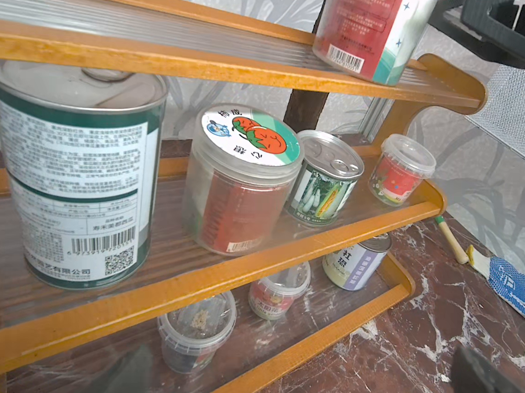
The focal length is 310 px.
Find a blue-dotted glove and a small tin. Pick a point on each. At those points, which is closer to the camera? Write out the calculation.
Blue-dotted glove: at (509, 280), depth ≈ 65.0 cm
Small tin: at (331, 171), depth ≈ 28.6 cm
Compare the depths: 28.6 < 65.0
Closer: small tin
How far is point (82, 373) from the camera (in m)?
0.285
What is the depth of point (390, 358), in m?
0.419
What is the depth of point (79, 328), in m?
0.172
